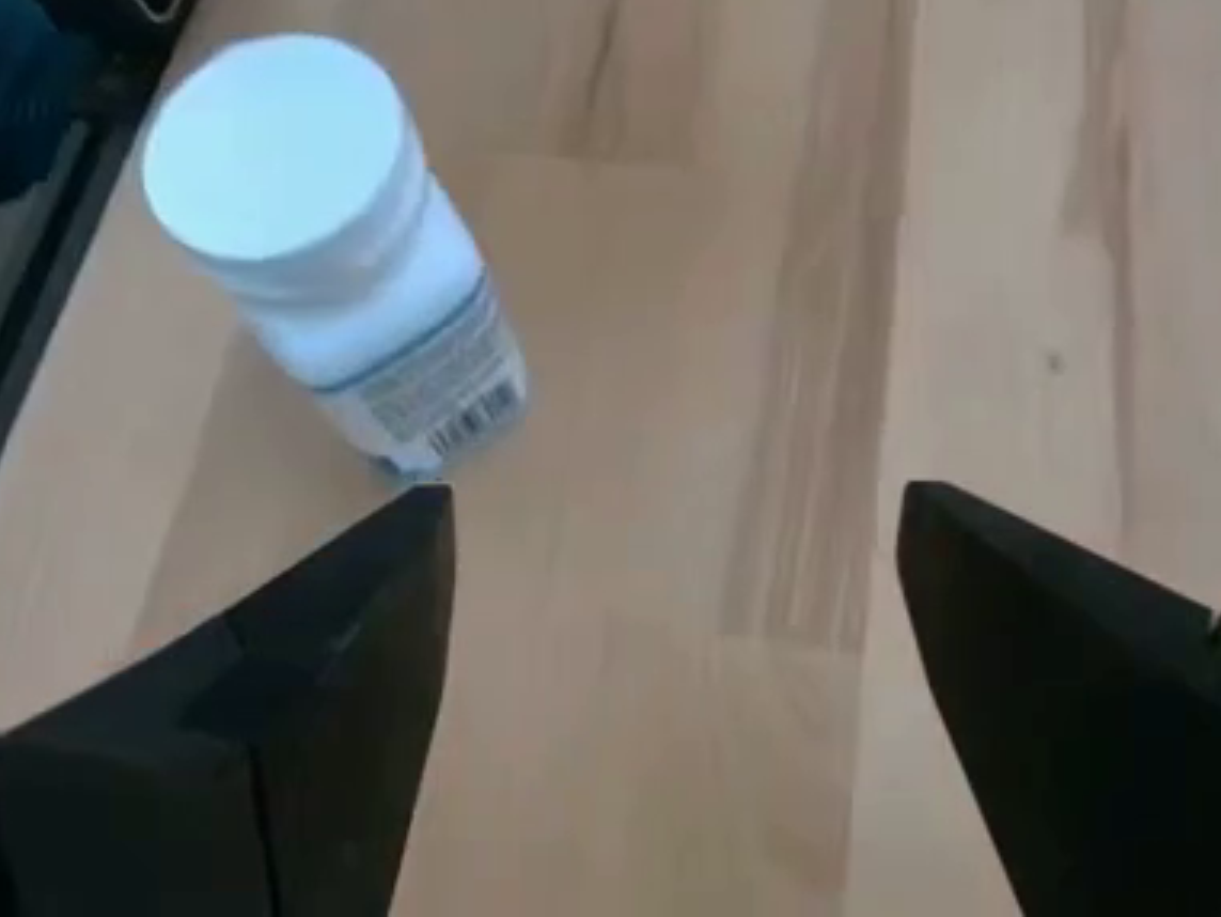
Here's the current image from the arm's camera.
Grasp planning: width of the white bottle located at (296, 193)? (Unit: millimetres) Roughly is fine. 36 mm
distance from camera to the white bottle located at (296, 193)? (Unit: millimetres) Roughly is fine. 144 mm
